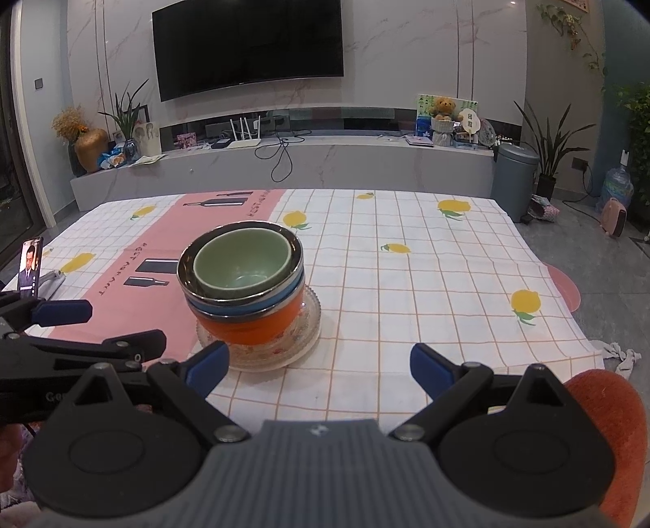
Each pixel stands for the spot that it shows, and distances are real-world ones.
The direct distance between the spot at (x=315, y=453) and the spot at (x=133, y=293) works out to 51 cm.
Of the spot at (x=329, y=308) and the spot at (x=309, y=433), the camera is farther from the spot at (x=329, y=308).
Of the spot at (x=315, y=453) and the spot at (x=253, y=110), the more remote from the camera is the spot at (x=253, y=110).
For the spot at (x=479, y=330) versus the spot at (x=143, y=102), the deeper object is the spot at (x=143, y=102).
Along the camera's viewing axis, the spot at (x=133, y=293) is 45 cm out.
